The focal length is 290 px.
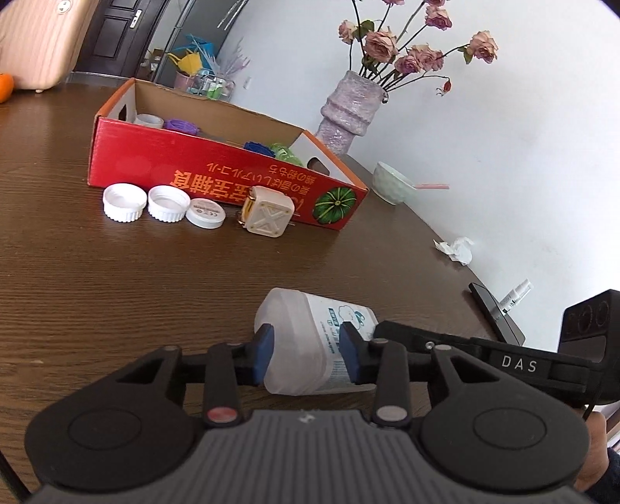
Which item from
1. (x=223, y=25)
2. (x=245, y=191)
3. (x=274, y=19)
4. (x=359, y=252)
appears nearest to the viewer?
(x=245, y=191)

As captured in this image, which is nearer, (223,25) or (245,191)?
(245,191)

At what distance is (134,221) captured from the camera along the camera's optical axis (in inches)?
8.57

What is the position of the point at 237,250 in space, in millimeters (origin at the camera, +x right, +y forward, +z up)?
(-65, 261, 8)

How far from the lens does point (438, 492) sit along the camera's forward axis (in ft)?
0.111

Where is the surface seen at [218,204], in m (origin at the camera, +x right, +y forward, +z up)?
(-0.098, 0.300, 0.059)

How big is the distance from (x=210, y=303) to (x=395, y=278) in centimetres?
25.9

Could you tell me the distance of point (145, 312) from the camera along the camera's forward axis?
16.3 cm

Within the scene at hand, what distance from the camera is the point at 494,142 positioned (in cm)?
58.2

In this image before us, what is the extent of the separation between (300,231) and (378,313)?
0.134m

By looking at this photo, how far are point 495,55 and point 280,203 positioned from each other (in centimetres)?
63.8

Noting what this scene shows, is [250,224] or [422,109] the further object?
[422,109]

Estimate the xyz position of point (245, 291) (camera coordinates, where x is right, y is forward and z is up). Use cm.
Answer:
(-5.1, 22.6, -2.5)

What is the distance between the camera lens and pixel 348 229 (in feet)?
1.397

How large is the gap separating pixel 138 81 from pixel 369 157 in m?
0.744

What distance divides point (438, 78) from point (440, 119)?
14.8cm

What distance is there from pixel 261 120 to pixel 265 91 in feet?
4.312

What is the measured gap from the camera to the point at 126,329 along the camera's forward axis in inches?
5.78

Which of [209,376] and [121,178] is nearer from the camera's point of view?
[209,376]

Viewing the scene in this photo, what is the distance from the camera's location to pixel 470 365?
0.080m

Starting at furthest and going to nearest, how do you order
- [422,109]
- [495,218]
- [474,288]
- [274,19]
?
[274,19] → [422,109] → [495,218] → [474,288]

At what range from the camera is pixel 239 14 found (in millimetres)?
2096

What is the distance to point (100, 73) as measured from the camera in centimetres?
283.3
